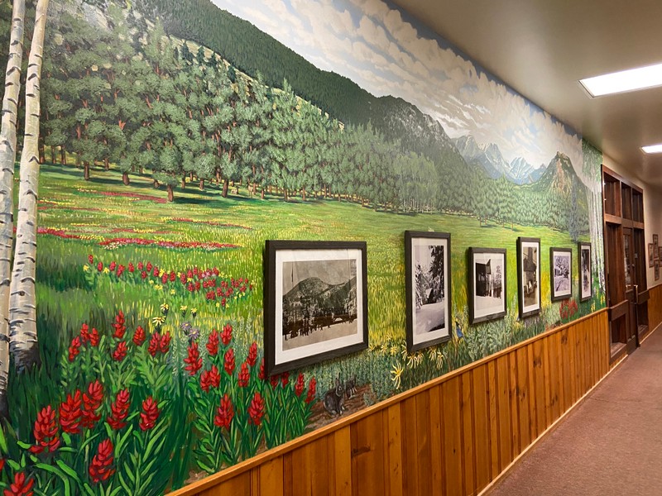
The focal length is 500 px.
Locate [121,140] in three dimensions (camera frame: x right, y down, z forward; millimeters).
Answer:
(-558, -287, 1319)

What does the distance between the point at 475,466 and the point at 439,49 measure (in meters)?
2.45

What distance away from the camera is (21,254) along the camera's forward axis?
112 cm

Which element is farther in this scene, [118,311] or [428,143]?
[428,143]

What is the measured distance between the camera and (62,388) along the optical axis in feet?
3.80

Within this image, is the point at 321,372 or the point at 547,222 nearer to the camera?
the point at 321,372

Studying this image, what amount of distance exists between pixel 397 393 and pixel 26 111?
1.86 metres

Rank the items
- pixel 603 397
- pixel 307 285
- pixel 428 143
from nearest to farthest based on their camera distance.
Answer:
pixel 307 285 → pixel 428 143 → pixel 603 397

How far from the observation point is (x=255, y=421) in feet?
5.39

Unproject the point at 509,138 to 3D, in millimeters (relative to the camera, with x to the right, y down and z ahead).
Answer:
(1293, -795, 3598)

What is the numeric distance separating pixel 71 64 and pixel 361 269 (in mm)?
1282

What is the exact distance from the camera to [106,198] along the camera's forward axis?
1.27 m

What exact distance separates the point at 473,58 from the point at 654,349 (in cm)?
622

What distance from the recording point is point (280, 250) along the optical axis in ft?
5.66

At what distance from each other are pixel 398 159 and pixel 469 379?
1.41 m

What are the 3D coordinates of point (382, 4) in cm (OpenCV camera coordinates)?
(24, -115, 235)

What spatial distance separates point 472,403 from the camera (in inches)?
117

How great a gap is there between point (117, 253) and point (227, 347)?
0.46m

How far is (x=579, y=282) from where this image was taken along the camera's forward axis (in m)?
4.91

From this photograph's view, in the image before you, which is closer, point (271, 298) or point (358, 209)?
point (271, 298)

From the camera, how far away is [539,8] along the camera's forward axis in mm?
2492

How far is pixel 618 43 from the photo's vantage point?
9.58 feet

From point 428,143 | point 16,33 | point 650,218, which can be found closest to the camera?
point 16,33
